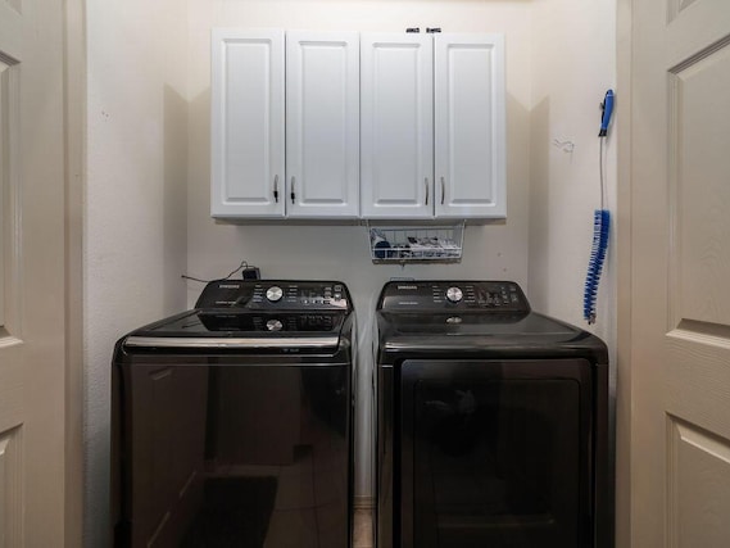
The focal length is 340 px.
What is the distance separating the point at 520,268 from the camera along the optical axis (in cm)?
171

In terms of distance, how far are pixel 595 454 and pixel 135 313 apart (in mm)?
1671

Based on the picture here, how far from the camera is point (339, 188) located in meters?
1.43

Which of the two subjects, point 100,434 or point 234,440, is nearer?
point 234,440

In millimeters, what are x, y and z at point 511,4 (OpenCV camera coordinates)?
(751, -1379, 1683)

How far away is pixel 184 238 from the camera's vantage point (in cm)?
174

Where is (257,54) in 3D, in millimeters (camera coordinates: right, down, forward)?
(-438, -901, 1405)

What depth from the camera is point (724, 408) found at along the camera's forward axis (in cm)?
71

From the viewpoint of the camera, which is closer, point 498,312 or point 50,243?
point 50,243

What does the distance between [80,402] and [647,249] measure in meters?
1.76

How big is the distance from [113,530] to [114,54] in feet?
5.10

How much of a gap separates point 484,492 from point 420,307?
73 centimetres

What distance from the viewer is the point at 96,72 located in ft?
3.85

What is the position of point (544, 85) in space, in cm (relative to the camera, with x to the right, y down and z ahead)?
(85, -89, 155)

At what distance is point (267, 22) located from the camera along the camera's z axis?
1.71 metres

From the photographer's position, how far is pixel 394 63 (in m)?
1.40

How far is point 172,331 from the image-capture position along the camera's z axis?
3.52ft

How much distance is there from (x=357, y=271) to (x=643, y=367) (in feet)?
3.92

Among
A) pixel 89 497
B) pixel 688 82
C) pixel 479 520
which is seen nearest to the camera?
pixel 688 82

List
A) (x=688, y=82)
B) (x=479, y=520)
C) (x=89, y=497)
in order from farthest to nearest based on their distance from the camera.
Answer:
(x=89, y=497), (x=479, y=520), (x=688, y=82)

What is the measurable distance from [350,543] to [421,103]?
1599 millimetres

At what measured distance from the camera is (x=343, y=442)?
99cm

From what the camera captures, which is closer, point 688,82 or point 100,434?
point 688,82
